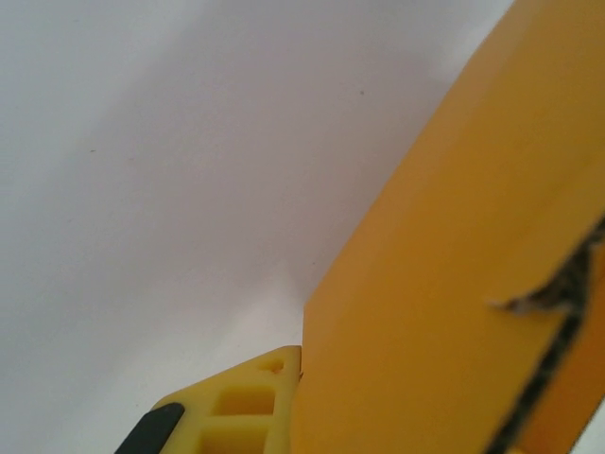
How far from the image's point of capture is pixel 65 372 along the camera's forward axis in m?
0.20

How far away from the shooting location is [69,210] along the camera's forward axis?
0.698ft

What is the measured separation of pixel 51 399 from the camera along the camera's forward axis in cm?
20.2

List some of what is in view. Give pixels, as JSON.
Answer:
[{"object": "card wall", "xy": [454, 284]}]

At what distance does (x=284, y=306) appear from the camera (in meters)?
0.20

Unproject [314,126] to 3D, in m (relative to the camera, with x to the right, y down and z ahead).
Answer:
(0.009, -0.057, 0.211)

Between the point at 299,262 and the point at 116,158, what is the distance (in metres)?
0.12

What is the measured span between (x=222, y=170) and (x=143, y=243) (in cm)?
6.1

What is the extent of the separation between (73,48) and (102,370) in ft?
0.62

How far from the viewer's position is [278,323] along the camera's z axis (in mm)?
200

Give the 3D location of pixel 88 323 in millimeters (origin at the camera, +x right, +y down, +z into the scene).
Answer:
(-118, 54, 205)

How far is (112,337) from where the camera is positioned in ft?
0.67

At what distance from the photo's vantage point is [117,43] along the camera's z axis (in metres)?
0.22

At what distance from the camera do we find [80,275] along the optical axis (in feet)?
0.68

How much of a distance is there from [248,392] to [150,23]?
0.753 ft
